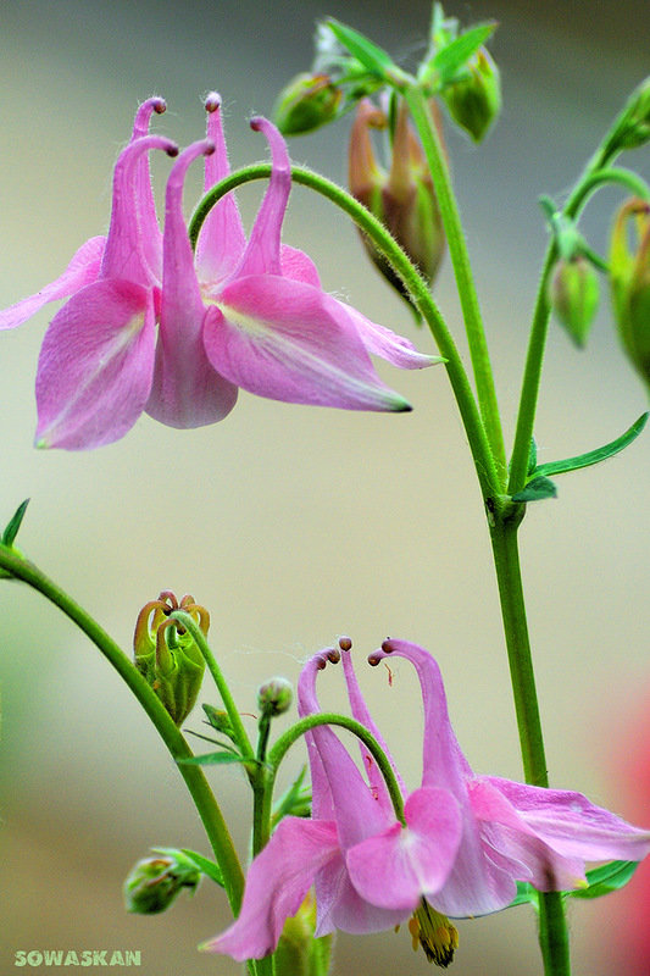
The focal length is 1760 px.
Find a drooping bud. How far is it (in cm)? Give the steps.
Pixel: (398, 192)
Edge pixels: (368, 99), (429, 282)
Size in pixels = √((429 − 368)² + (282 − 99)²) = 193 px
Physical size ≈ 2.6 cm
Depth = focal length × physical size ÷ size in pixels = 1760 × 2.6 ÷ 193 = 23.7 cm
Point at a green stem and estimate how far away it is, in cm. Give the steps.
Pixel: (527, 719)
Edge pixels: (501, 517), (560, 975)
Size in pixels = √((560 − 501)² + (975 − 517)²) = 462 px
Physical size ≈ 5.7 cm
Depth = focal length × physical size ÷ size in pixels = 1760 × 5.7 ÷ 462 = 21.7 cm
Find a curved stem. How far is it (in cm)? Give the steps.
Pixel: (461, 269)
Edge pixels: (414, 82), (505, 477)
Size in pixels = √((505 − 414)² + (477 − 82)²) = 405 px
Physical size ≈ 5.3 cm
Depth = focal length × physical size ÷ size in pixels = 1760 × 5.3 ÷ 405 = 23.0 cm
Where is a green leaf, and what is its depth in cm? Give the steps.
Pixel: (594, 453)
Edge pixels: (525, 488), (646, 420)
Size in pixels = √((646 − 525)² + (488 − 420)²) = 139 px
Physical size ≈ 1.7 cm
Depth = focal length × physical size ÷ size in pixels = 1760 × 1.7 ÷ 139 = 21.5 cm
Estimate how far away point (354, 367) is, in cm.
19.7
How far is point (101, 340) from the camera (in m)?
0.201
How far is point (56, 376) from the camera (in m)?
0.198
